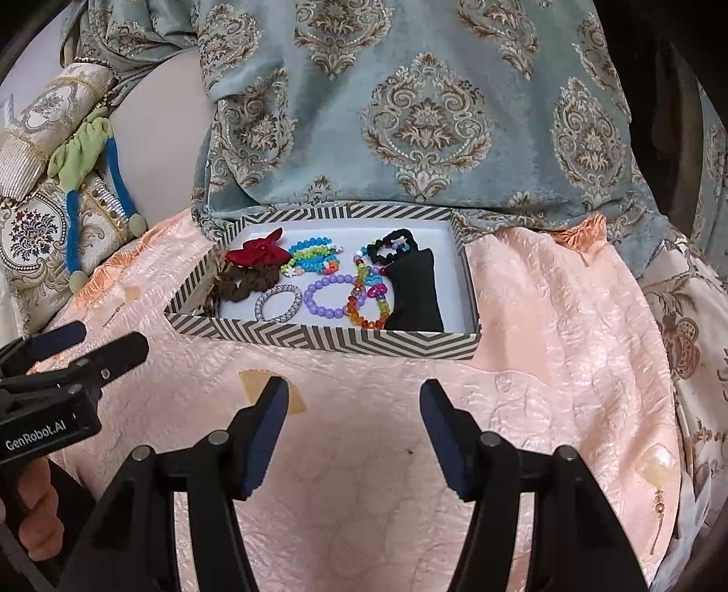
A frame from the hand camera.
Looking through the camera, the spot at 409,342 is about 0.222 m away.
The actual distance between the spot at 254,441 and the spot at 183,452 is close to 0.025 m.
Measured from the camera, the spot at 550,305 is 0.257 m away.
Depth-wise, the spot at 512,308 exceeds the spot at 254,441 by 0.172 m.
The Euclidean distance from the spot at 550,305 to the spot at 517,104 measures 0.300 m.
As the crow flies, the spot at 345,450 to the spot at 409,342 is 0.099 m.
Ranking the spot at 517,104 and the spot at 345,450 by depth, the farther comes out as the spot at 517,104.
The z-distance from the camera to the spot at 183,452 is 0.069 m.
